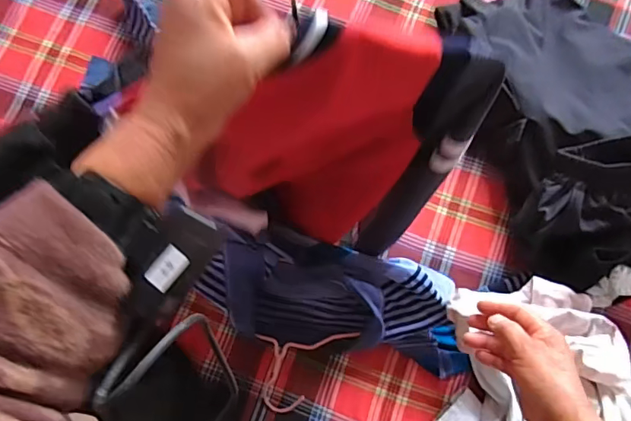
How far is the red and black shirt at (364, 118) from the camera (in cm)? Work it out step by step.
Edge pixels: (432, 29), (295, 231)
Actual size ≈ 23.3 cm
Size in the image = √((432 - 295)² + (231 - 29)²) = 244 px
Focal length ≈ 480 px
Depth = focal length · actual size / size in the image = 480 · 23.3 / 244 = 45.8 cm
